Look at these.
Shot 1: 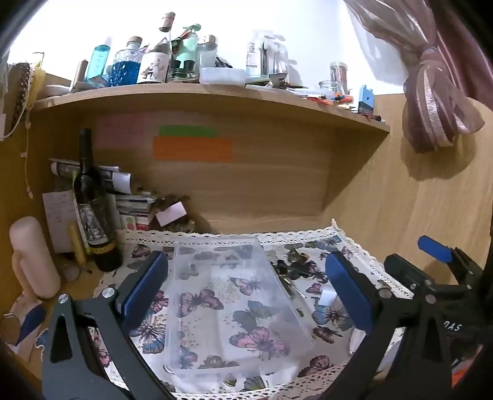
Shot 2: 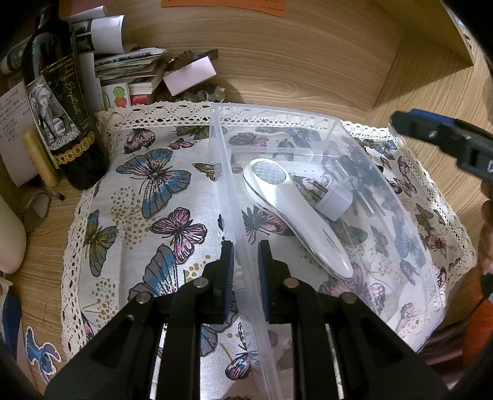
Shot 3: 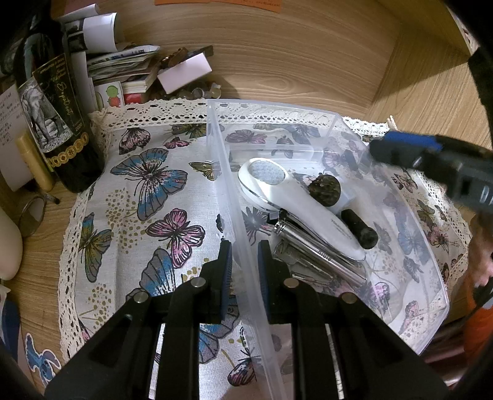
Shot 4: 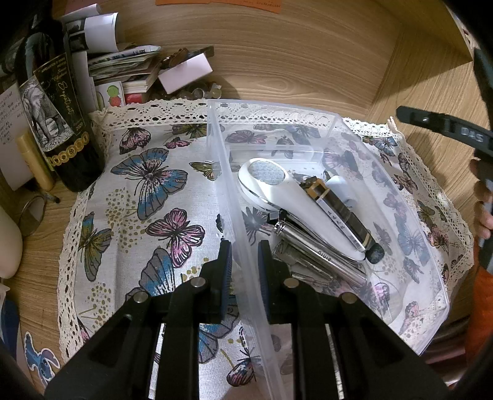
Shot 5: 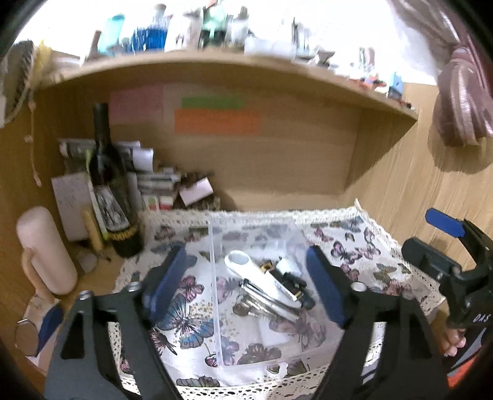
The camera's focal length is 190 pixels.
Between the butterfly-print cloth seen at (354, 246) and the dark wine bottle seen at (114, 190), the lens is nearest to the dark wine bottle.
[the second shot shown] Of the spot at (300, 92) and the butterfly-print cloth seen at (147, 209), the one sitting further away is the spot at (300, 92).
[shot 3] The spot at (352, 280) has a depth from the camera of 14 centimeters.
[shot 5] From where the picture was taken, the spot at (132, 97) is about 34 centimeters away.
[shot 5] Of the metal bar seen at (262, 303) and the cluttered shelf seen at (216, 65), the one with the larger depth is the metal bar.
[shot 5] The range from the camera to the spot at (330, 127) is 47 centimeters.
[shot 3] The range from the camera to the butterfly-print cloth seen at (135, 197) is 17 centimeters.
